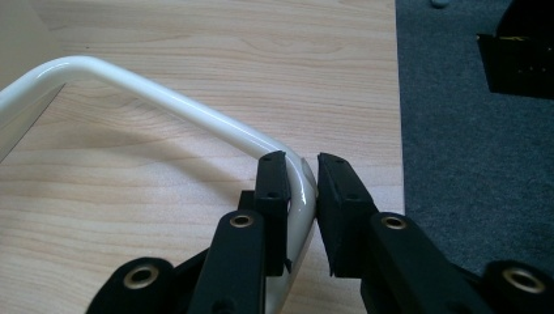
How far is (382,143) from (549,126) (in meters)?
1.144

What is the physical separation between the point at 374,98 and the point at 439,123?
3.023 ft

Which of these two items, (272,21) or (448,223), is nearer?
(272,21)

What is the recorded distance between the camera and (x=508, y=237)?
768 mm

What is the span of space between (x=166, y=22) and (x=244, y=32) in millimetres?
70

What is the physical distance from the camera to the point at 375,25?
0.734 feet

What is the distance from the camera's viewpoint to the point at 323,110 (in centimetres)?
18.1

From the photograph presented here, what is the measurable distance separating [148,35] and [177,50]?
0.034 m

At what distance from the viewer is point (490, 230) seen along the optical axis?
777 mm

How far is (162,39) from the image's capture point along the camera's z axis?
227 mm

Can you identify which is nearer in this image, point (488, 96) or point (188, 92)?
point (188, 92)

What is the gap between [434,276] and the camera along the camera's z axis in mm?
52

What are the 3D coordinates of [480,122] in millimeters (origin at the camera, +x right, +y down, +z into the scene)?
(690, -116, 955)

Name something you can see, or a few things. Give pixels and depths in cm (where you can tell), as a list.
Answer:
- white rounded-square plastic ring (196, 111)
- light wooden table (162, 39): 22.7 cm

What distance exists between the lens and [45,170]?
0.168 meters

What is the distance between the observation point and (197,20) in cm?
23.9

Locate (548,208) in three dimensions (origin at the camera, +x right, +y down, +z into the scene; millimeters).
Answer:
(770, 147, 801)

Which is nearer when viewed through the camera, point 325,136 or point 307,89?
point 325,136
